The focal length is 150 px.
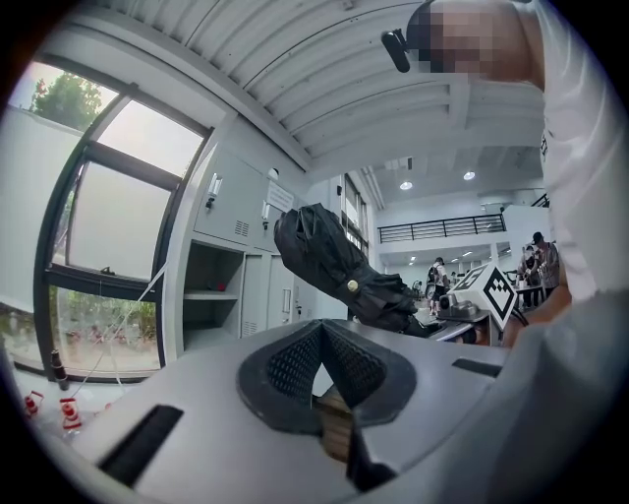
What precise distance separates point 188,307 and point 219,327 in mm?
230

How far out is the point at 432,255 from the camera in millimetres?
5610

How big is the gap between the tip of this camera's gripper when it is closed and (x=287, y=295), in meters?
0.52

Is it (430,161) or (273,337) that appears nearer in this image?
(273,337)

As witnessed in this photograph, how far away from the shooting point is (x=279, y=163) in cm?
154.4

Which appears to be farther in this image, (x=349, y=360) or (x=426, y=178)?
(x=426, y=178)

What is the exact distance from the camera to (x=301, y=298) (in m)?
0.96

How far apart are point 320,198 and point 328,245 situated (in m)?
2.29

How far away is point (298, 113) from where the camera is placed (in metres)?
1.28

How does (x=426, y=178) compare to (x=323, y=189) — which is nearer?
(x=323, y=189)

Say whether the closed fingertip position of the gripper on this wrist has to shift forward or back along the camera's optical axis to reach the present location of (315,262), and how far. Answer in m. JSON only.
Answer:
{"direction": "forward", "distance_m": 0.074}

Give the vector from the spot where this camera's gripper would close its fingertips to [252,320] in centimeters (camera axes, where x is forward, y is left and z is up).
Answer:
(48.9, 29.5, -26.3)

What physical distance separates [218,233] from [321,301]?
0.94m

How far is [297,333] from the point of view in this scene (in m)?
0.09

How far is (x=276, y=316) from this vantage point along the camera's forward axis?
584mm

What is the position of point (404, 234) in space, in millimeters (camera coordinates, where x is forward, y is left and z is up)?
(6027, -3919, 670)

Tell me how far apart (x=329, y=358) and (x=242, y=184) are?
79.7 centimetres

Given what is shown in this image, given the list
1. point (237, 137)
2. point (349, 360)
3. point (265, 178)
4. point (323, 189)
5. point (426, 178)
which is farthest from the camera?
point (426, 178)

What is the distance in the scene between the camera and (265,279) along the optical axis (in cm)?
61.8

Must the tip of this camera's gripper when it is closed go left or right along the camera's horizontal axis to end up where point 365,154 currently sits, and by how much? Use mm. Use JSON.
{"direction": "right", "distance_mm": 579}

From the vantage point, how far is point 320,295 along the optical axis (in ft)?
3.93

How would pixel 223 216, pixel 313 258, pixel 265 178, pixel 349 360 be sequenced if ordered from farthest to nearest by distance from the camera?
1. pixel 265 178
2. pixel 223 216
3. pixel 313 258
4. pixel 349 360

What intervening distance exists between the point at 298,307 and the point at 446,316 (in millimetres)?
844

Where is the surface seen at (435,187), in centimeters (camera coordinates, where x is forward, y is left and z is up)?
(471.7, -475.9, 248.2)

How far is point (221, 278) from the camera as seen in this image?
31.25 inches

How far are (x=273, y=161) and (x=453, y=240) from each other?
7.28 meters

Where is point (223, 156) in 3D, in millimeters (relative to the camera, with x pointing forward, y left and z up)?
(569, 440, 446)
